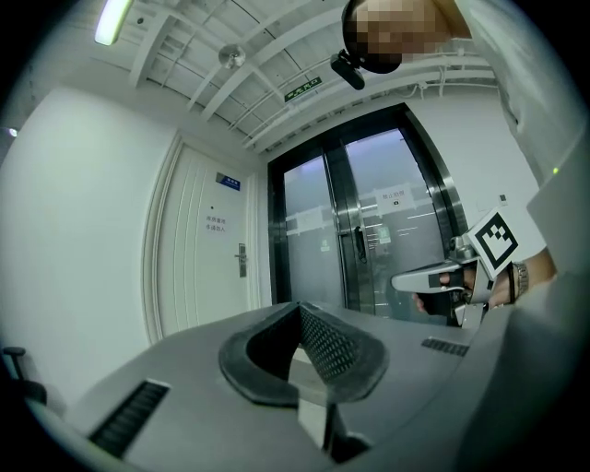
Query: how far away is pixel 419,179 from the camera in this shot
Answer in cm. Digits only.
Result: 91.3
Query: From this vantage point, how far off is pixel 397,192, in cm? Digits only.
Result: 101.7
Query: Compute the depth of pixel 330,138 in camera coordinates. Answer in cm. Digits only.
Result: 141.3
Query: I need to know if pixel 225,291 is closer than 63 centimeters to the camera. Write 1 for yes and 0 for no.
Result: 0
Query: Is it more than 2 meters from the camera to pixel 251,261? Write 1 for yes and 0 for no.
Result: 0
